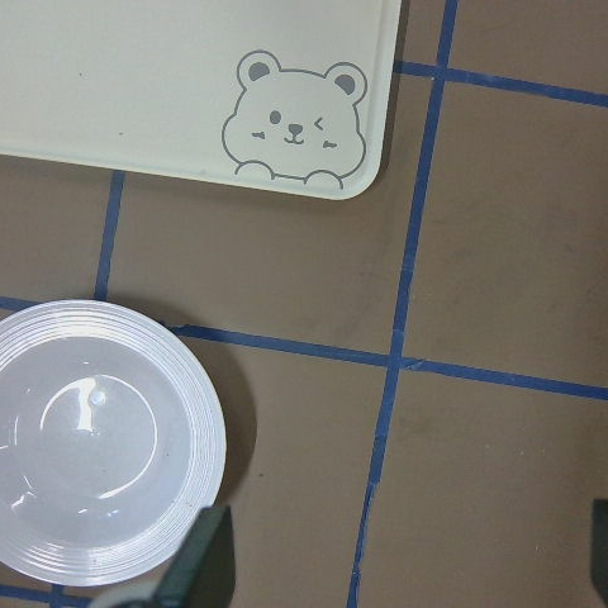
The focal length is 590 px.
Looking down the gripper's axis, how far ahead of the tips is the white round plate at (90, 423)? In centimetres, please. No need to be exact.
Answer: About 31 centimetres along the axis.
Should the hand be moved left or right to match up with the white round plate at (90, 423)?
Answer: Left, no doubt.
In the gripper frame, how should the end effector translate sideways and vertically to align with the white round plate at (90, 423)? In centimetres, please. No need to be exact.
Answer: Move 24 centimetres to the left and 7 centimetres down.
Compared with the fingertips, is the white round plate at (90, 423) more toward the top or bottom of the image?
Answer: The white round plate at (90, 423) is closer to the top edge than the fingertips.
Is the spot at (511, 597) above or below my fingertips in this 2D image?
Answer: In the 2D image, the spot at (511, 597) is below the fingertips.
